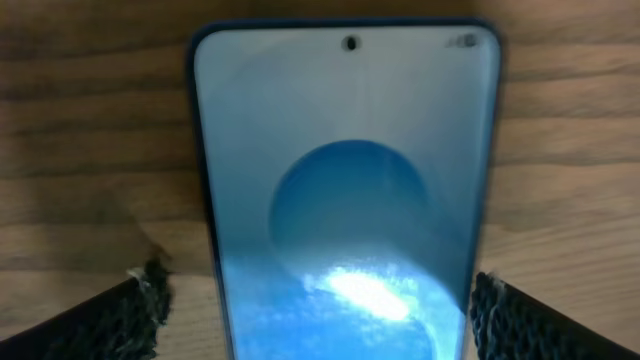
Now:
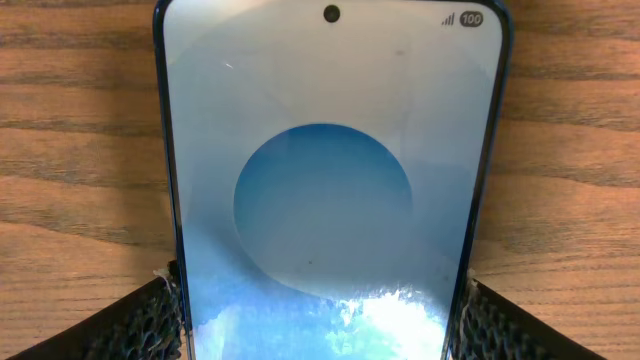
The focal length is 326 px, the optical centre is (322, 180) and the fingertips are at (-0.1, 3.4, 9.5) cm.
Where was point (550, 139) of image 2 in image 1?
[535, 132]
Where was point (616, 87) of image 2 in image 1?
[581, 84]
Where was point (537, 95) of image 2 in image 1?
[522, 96]
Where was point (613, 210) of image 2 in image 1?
[589, 186]
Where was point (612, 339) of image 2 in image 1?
[594, 294]
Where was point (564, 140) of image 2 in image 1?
[546, 131]
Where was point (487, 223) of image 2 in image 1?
[488, 210]
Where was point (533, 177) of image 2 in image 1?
[524, 166]
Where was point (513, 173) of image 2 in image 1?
[508, 164]
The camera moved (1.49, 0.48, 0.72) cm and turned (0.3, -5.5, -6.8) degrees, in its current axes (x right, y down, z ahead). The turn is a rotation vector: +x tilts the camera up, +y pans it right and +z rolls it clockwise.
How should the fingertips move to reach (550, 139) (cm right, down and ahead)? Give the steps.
Match in image 1: (535, 132)
Lens distortion: small
Without the rotation = (535, 132) rotated by (-0.3, 5.5, 6.8) degrees = (587, 160)
Parallax in x = 587 - 550 = 37 px
Pixels from centre = 587 - 322 = 265 px
Depth = (focal length * move right - pixels from centre * move ahead) / parallax = (326 * 1.49 - 265 * 0.72) / 37 = (485.74 - 190.8) / 37 = 294.94 / 37 = 8.0 cm
Right of the camera = (x - centre x) * depth / focal length = (550 - 322) * 8.0 / 326 = 5.6 cm
Down from the camera = (y - centre y) * depth / focal length = (139 - 180) * 8.0 / 326 = -1.0 cm
Offset = (right, down, depth) - fingertips = (5.6, -1.0, 8.0) - (-0.1, 3.4, 9.5) = (5.7, -4.4, -1.5) cm
Is that point where the fingertips would close? no
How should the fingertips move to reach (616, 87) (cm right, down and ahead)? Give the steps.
Match in image 1: (581, 84)
Lens distortion: small
Without the rotation = (581, 84) rotated by (-0.3, 5.5, 6.8) degrees = (647, 113)
Parallax in x = 647 - 616 = 31 px
Pixels from centre = 647 - 322 = 325 px
Depth = (focal length * move right - pixels from centre * move ahead) / parallax = (326 * 1.49 - 325 * 0.72) / 31 = (485.74 - 234) / 31 = 251.74 / 31 = 8.1 cm
Right of the camera = (x - centre x) * depth / focal length = (616 - 322) * 8.1 / 326 = 7.3 cm
Down from the camera = (y - centre y) * depth / focal length = (87 - 180) * 8.1 / 326 = -2.3 cm
Offset = (right, down, depth) - fingertips = (7.3, -2.3, 8.1) - (-0.1, 3.4, 9.5) = (7.4, -5.7, -1.4) cm
Is that point where the fingertips would close? no
